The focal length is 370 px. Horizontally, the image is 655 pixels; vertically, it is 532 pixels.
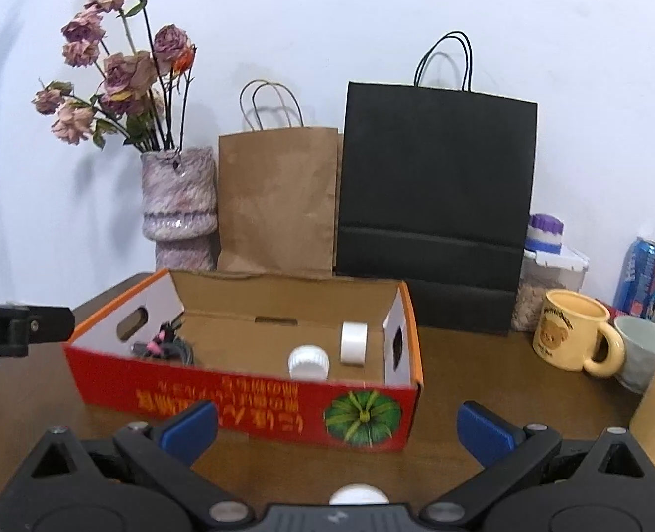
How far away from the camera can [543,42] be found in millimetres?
446

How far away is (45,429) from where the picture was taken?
0.847 ft

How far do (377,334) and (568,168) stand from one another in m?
0.421

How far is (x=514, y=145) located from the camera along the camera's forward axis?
0.416 metres

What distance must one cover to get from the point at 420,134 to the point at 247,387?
14.52 inches

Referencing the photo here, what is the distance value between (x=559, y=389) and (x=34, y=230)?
48.91 inches

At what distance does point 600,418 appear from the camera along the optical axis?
0.291 metres

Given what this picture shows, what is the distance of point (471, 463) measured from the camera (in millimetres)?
255

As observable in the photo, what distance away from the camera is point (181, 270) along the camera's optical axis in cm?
49.6

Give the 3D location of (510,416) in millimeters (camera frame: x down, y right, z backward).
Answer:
(145, 181, -310)

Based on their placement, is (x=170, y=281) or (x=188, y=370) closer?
(x=188, y=370)

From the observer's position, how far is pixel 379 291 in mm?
468

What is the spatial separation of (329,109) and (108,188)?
516 millimetres

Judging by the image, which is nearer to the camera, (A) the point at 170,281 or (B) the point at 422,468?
(B) the point at 422,468

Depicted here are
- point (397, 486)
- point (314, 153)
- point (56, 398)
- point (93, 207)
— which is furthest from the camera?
point (93, 207)

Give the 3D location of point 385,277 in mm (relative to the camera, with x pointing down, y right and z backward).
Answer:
(15, 80, -503)

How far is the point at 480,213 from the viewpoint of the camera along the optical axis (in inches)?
17.71

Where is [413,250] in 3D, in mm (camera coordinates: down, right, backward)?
(-22, 114, -485)

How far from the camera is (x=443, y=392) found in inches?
13.95

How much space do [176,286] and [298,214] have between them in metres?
0.211

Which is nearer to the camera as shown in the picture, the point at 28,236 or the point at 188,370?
the point at 188,370

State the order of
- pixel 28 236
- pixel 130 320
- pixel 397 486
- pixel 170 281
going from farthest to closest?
pixel 28 236 > pixel 170 281 > pixel 130 320 > pixel 397 486

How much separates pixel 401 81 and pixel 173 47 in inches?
13.49
